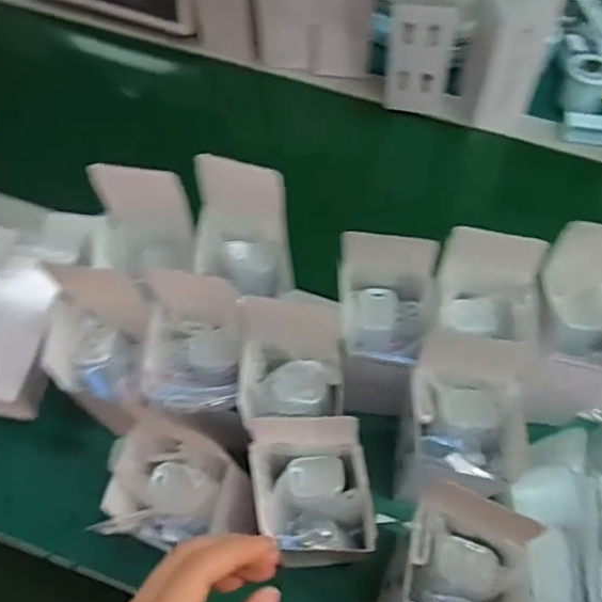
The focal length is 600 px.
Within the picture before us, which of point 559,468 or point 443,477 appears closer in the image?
point 443,477

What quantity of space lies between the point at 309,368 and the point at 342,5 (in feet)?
1.679

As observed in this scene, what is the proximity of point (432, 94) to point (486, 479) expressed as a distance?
511 millimetres

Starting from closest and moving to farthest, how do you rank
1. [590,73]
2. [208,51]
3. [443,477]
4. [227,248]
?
[443,477], [227,248], [590,73], [208,51]

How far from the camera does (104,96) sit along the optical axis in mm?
1073

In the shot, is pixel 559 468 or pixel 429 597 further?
pixel 559 468

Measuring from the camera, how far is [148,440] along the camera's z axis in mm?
428

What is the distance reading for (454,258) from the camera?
459 millimetres

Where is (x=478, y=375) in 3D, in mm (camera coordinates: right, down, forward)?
(133, 55, 440)

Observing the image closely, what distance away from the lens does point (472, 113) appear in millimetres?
766

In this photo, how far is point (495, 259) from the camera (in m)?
0.450

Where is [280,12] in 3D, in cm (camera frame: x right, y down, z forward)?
(-2.6, -37.0, 77.2)

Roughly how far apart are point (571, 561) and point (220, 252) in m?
0.405

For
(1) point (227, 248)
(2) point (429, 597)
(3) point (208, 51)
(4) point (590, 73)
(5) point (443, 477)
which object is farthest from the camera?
(3) point (208, 51)

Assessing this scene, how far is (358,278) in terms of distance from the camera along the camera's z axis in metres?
0.504

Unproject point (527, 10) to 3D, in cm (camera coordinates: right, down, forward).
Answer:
(25.7, -32.9, 66.4)

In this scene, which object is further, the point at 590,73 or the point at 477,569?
the point at 590,73

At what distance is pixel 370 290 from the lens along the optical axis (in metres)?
0.513

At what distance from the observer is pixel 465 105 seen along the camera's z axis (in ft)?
2.534

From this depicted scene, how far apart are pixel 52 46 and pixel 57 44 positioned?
1.1cm

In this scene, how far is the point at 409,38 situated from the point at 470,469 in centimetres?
49.2

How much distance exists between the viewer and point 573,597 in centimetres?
50.2

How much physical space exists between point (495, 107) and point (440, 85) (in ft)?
0.248
